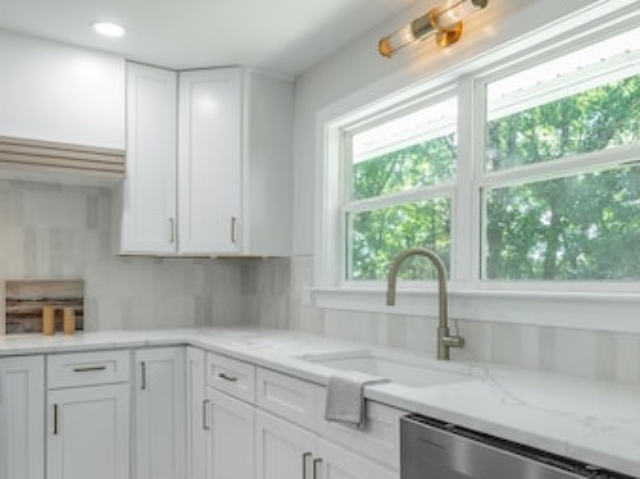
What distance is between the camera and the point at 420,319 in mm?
2345

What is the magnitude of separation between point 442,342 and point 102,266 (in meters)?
2.11

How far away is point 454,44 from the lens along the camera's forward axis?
2.23m

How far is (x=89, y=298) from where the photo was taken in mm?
3212

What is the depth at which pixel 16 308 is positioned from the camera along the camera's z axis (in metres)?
2.98

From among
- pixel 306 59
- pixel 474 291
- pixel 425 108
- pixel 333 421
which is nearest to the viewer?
pixel 333 421

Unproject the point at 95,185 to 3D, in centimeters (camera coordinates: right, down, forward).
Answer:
(-130, -30, 324)

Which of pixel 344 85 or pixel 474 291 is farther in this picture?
pixel 344 85

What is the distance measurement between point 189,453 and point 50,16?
86.2 inches

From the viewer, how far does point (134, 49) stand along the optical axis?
9.65 feet

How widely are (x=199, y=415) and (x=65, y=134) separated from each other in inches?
61.4

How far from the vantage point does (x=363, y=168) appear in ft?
9.73

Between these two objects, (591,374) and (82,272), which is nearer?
(591,374)

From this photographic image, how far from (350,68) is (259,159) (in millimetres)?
699

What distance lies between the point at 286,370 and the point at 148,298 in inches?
67.3

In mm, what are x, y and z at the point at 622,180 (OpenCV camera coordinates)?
(933, -179, 1778)

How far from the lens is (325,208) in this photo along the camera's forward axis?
9.86ft

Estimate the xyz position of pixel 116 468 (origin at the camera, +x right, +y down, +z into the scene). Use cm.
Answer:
(-101, 113, 266)

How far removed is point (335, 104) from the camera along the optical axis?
2933mm

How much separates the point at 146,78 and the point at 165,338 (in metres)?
1.42

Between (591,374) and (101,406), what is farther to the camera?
(101,406)

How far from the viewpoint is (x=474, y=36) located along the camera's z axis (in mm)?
2143

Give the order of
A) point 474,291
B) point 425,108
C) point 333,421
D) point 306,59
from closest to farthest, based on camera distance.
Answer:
point 333,421 < point 474,291 < point 425,108 < point 306,59
